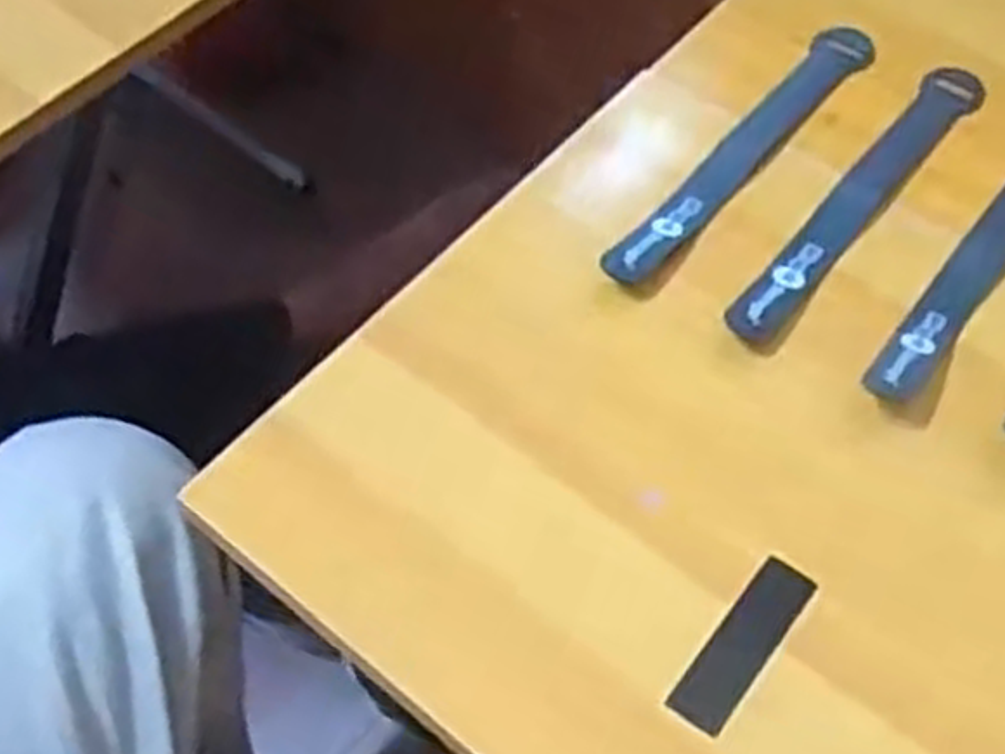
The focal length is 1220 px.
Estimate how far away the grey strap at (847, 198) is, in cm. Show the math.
Edge pixels: (968, 73), (739, 338)
True size ≈ 14.9 cm
Size in the image = √((968 − 739)² + (338 − 73)²) = 350 px
Depth = focal length × true size / size in the image = 1220 × 14.9 / 350 = 51.9 cm
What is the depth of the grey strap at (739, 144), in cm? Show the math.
Edge pixels: (861, 31), (613, 282)
True size ≈ 15.5 cm
Size in the image = √((861 − 613)² + (282 − 31)²) = 353 px
Depth = focal length × true size / size in the image = 1220 × 15.5 / 353 = 53.6 cm
